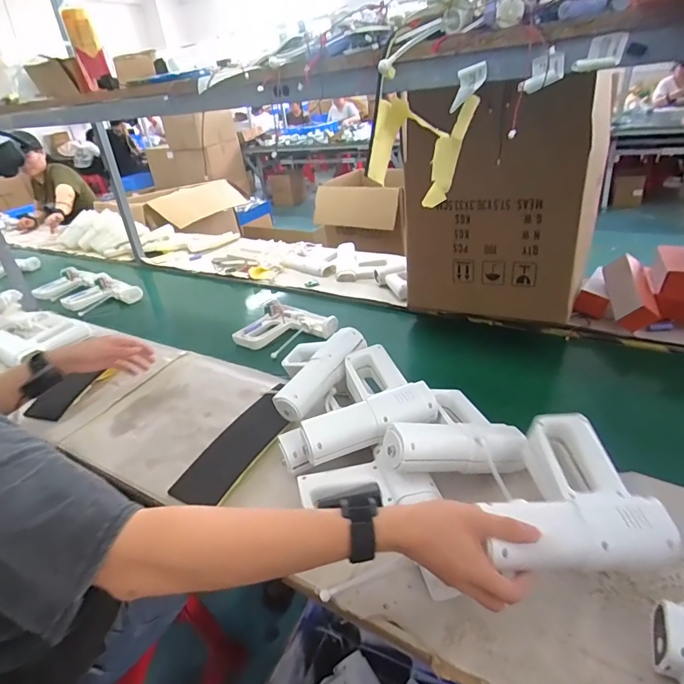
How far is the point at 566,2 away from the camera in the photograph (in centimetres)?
40.3

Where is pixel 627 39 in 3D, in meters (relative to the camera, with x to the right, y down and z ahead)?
(0.259, -0.274, 0.386)

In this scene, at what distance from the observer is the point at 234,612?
3.899 ft

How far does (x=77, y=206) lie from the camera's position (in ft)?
6.996

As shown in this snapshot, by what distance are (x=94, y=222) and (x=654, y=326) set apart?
6.616 ft

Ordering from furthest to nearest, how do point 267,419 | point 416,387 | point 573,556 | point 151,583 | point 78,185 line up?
point 78,185, point 267,419, point 416,387, point 573,556, point 151,583

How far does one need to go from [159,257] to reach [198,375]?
34.65 inches

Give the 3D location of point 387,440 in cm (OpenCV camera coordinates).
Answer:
(6.1, 13.3, 57.4)

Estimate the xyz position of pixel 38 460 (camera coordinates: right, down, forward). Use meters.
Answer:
(-0.273, 0.106, 0.382)

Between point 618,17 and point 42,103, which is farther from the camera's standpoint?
point 42,103

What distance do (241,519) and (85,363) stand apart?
0.611 m

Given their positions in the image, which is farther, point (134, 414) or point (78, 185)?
point (78, 185)

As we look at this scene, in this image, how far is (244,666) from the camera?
1163mm

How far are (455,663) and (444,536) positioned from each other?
16.5cm

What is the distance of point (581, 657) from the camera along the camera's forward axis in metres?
0.438

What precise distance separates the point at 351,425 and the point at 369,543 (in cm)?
23.1

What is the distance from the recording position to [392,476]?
1.922ft

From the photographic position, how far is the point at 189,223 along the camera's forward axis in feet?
6.650

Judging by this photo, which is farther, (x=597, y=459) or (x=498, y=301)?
(x=498, y=301)

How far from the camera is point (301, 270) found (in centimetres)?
136.3

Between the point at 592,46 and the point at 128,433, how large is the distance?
0.882m

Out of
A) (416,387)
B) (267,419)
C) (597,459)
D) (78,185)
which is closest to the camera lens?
(597,459)

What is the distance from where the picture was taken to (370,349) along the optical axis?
73.7 cm
